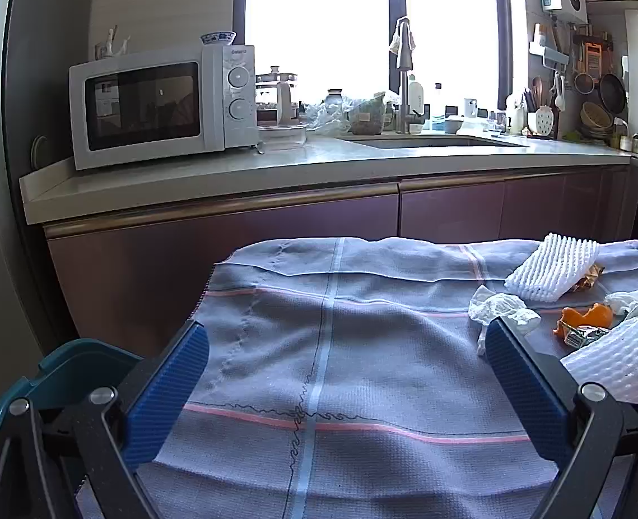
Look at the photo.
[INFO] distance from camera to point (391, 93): 42 in
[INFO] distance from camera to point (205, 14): 34 in
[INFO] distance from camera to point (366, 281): 14 in
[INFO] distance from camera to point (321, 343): 11 in
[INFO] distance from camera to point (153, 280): 23 in
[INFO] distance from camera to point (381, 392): 9 in
